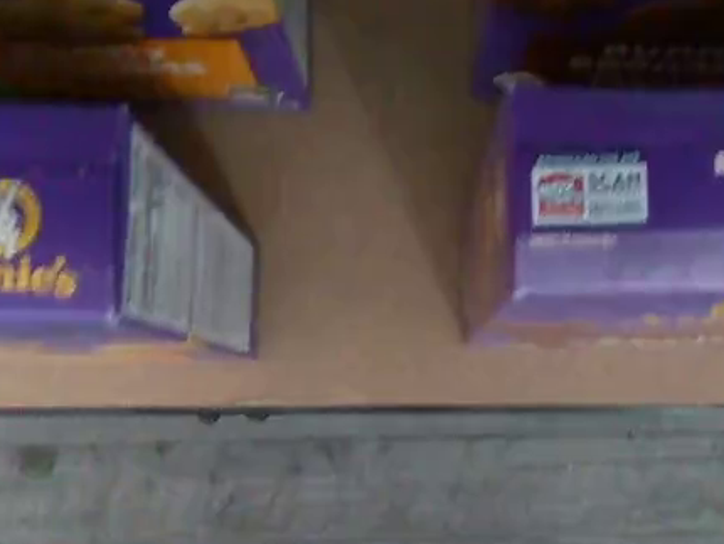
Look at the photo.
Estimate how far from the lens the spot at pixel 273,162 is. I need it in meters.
0.427
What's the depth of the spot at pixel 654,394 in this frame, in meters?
0.409
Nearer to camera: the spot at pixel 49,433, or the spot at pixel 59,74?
spot at pixel 59,74
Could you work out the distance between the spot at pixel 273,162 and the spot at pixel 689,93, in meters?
0.235
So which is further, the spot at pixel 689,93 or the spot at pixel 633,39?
spot at pixel 633,39
